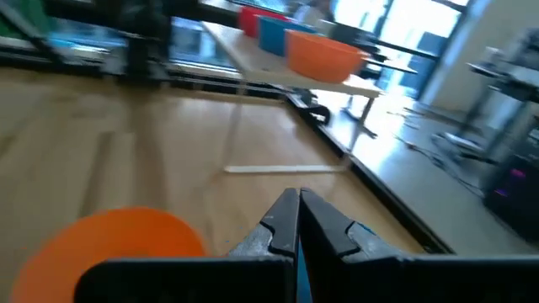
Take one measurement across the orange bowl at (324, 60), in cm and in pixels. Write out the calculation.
Real span ≈ 10.2 cm
Edges: (287, 47), (356, 70)
Span in pixels = √((356 − 287)² + (70 − 47)²) = 73 px
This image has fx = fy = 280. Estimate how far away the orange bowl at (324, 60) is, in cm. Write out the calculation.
Distance from the camera = focal length × real span ÷ span in pixels = 280 × 10.2 ÷ 73 = 39.1 cm
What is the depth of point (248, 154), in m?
0.47
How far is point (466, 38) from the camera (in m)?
3.90
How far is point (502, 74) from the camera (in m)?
2.60
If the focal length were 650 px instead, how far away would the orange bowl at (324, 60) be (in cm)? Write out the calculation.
Distance from the camera = focal length × real span ÷ span in pixels = 650 × 10.2 ÷ 73 = 90.8 cm
